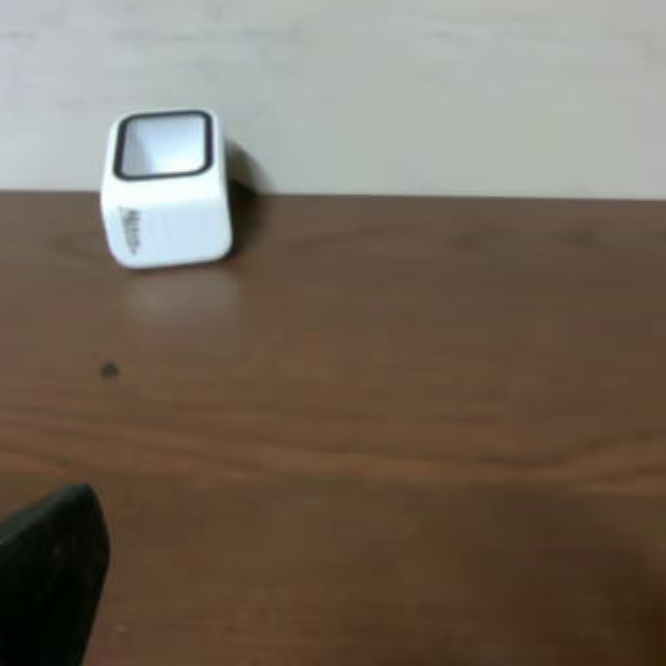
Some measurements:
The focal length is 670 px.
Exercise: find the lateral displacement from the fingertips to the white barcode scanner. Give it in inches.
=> Approximately 7.5 inches to the left.
